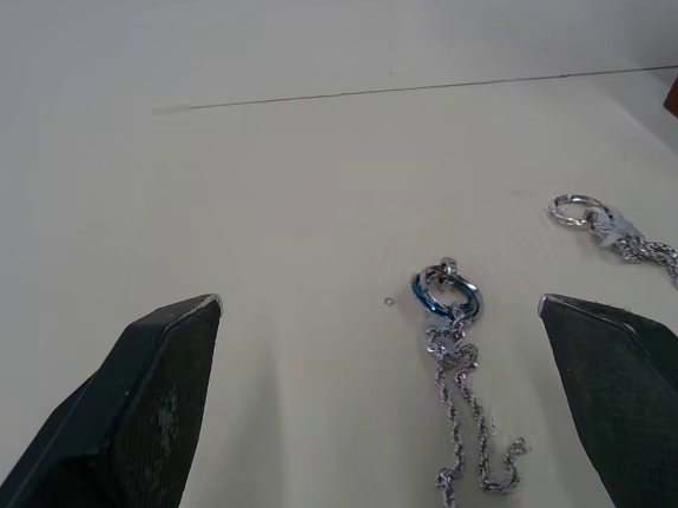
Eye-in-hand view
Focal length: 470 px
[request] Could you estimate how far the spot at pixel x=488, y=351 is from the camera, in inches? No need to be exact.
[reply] about 5 inches
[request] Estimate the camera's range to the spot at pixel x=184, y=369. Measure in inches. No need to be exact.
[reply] about 3 inches
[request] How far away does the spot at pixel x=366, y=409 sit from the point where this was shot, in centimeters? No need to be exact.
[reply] about 13 centimeters
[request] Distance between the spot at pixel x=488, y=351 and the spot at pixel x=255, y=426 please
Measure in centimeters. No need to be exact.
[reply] about 7 centimeters
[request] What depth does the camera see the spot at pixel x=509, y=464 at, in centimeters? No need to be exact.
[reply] about 12 centimeters
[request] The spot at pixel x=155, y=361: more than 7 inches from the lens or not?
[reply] no
